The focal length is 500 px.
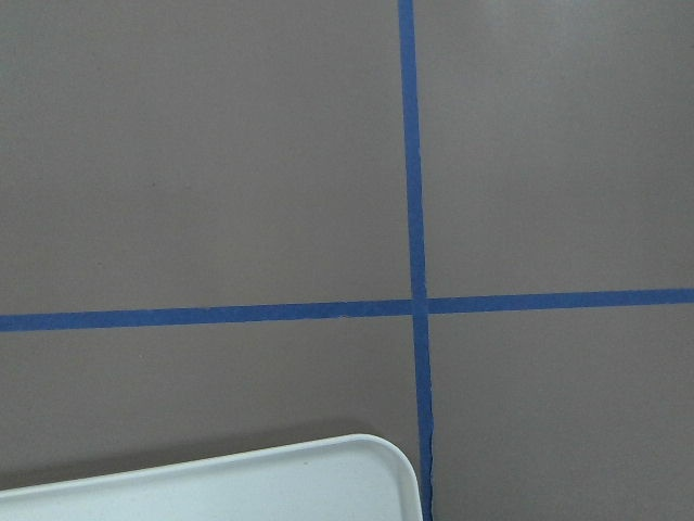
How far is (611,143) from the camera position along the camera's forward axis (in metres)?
0.342

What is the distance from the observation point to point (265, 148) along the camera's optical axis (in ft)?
1.053

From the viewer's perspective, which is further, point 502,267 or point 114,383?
point 502,267

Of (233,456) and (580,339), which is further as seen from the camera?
(580,339)

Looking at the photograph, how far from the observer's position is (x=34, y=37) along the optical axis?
0.314 metres

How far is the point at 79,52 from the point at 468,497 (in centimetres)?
37.0

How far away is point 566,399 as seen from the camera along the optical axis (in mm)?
326

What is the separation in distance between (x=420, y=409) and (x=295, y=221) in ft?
0.465

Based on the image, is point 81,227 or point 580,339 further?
point 580,339

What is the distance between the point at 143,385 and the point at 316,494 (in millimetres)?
123

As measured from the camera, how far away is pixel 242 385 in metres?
0.309

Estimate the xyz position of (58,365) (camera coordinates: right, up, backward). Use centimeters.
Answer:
(-17.3, -6.1, -30.0)

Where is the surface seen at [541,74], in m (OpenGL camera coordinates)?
(0.131, 0.128, -0.341)

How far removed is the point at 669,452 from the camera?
1.080 feet

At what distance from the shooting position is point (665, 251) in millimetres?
339

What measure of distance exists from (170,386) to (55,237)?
0.115 meters

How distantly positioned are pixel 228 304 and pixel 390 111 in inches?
6.39

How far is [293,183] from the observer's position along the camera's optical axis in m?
0.321

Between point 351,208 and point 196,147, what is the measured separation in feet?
0.344

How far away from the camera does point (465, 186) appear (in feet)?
1.085

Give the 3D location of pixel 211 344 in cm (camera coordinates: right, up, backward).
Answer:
(-8.3, -5.0, -30.9)
